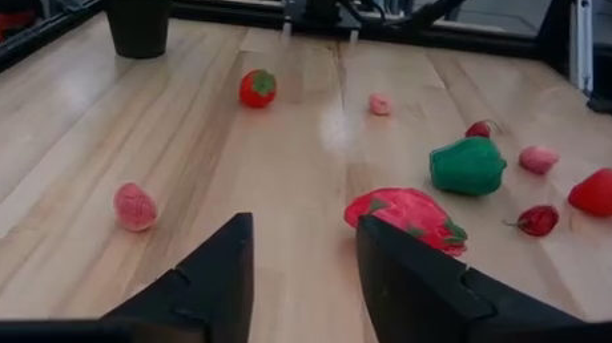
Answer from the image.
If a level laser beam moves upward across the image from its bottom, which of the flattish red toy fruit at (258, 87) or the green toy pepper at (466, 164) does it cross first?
the green toy pepper
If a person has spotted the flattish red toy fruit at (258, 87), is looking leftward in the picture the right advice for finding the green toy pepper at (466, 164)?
no
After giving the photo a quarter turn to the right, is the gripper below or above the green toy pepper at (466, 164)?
above
